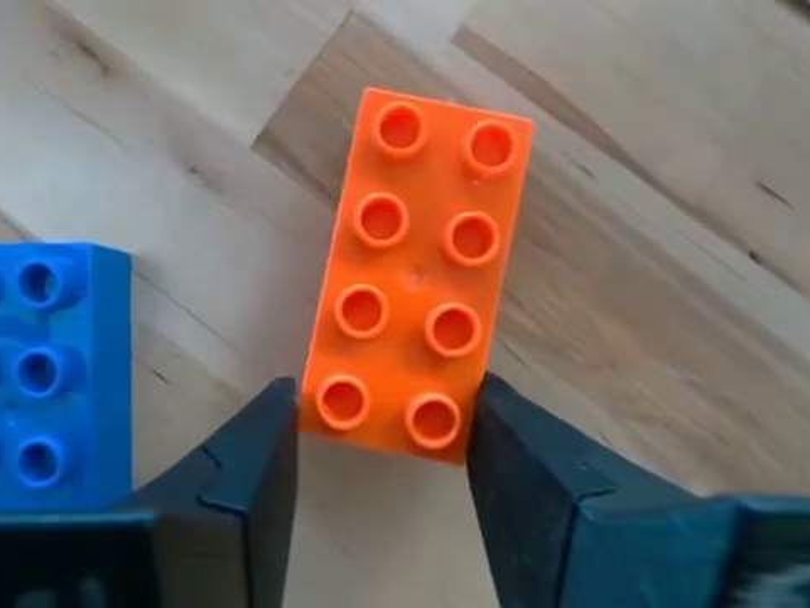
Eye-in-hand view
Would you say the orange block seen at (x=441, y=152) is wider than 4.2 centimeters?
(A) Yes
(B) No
B
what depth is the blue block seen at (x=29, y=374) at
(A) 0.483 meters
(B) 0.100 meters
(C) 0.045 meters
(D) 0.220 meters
B
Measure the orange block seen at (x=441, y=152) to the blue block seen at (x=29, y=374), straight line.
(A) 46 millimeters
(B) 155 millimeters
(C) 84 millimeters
C
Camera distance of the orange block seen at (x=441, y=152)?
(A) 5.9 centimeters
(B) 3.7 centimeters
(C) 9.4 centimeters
C
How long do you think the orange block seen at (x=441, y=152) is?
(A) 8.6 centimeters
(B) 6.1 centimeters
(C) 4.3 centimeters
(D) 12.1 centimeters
B
